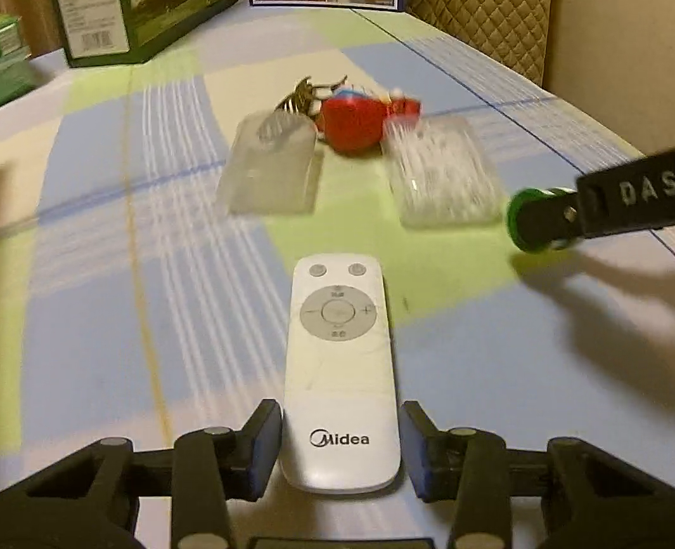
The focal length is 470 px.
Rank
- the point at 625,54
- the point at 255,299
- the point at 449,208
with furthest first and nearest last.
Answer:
the point at 625,54 > the point at 449,208 > the point at 255,299

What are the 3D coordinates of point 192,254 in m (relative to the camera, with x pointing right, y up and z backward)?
(-0.079, 0.011, -0.250)

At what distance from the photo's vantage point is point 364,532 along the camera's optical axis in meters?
0.15

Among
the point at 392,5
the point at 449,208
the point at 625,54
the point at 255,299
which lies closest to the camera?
the point at 255,299

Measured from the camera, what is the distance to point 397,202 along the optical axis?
268 millimetres

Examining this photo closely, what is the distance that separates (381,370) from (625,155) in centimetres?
30.3

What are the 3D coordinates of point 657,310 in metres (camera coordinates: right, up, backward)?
(0.175, -0.018, -0.215)

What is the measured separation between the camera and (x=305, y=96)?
1.119 feet

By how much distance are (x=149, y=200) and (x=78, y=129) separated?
158 millimetres

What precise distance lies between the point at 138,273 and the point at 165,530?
141mm

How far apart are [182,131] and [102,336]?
7.80 inches

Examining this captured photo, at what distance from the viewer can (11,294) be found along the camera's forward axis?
0.23 meters

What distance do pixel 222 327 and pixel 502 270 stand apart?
14.4cm

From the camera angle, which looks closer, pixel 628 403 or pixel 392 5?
pixel 628 403

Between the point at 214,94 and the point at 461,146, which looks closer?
the point at 461,146

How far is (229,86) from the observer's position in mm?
405

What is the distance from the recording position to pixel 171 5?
48.4 cm

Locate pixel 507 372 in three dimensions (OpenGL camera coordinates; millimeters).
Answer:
(74, -42, -193)

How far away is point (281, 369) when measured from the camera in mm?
197

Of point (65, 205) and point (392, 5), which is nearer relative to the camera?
point (65, 205)

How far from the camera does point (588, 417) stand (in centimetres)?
17.4

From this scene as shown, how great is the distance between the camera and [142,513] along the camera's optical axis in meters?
0.15

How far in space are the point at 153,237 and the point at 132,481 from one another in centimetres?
20.2
